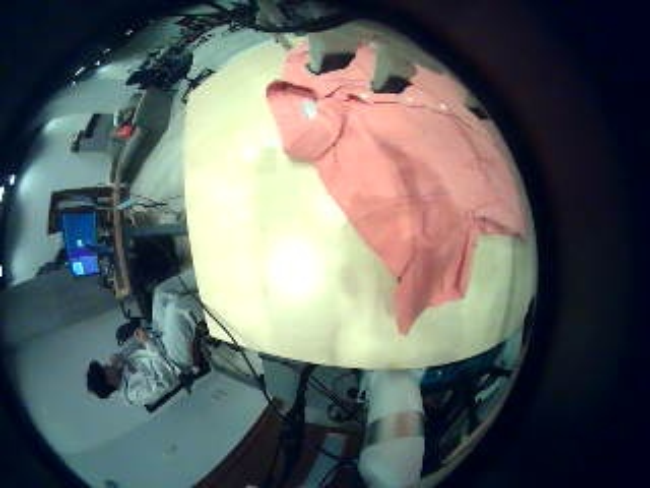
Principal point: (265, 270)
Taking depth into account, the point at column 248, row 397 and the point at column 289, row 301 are 164cm apart.
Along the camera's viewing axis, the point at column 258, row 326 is 28cm out.
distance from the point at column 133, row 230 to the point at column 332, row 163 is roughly 109cm
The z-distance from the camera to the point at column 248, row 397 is 127cm.
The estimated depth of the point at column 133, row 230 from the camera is 74cm.
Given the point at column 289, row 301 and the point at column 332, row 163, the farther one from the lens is the point at column 289, row 301.
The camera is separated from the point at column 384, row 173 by 14cm.
